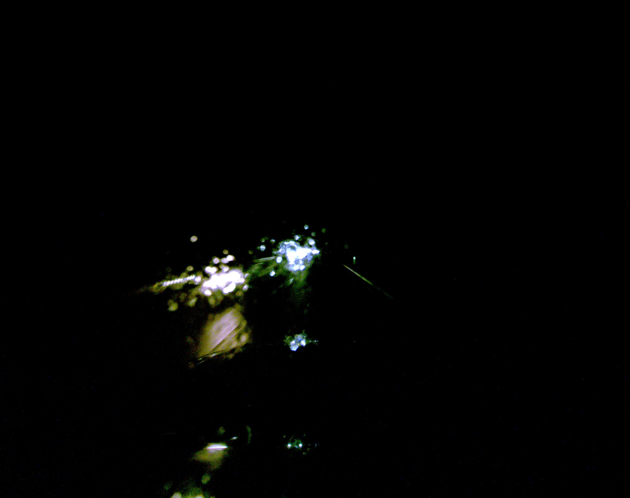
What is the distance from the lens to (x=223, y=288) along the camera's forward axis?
7.99m

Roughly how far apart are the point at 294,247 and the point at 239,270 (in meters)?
26.0

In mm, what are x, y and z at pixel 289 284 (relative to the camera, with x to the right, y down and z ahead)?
(-1278, 1575, 10080)

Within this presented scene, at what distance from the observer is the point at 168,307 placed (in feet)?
21.6

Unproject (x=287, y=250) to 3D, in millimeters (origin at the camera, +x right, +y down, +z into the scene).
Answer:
(-4577, 434, 34075)

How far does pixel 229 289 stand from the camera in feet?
26.4

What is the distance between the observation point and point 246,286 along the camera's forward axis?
9.05m

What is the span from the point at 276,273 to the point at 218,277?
297 inches

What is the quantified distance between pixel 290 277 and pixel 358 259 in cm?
1225

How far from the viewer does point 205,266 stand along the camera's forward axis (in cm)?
803

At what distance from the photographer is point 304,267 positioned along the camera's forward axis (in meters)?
19.4

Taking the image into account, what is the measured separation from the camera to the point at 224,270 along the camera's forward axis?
8190mm

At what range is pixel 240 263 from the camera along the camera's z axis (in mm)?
8939

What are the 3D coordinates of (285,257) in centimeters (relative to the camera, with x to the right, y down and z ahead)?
(-489, 145, 3407)

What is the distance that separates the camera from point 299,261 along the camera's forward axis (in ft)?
113
